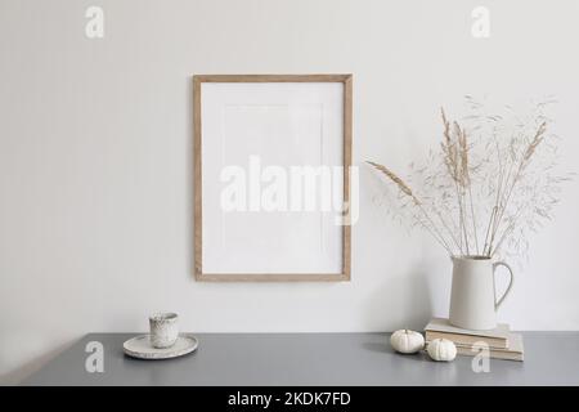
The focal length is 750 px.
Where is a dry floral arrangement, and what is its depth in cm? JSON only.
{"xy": [484, 182], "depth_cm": 182.1}
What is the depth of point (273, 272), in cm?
183.0
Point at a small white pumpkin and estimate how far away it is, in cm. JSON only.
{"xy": [407, 341], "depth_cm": 166.9}
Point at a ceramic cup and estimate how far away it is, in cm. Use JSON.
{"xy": [164, 330], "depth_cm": 167.5}
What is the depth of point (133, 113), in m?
1.820
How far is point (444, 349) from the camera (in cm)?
162.9
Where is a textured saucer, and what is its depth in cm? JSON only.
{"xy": [155, 353], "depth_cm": 164.4}
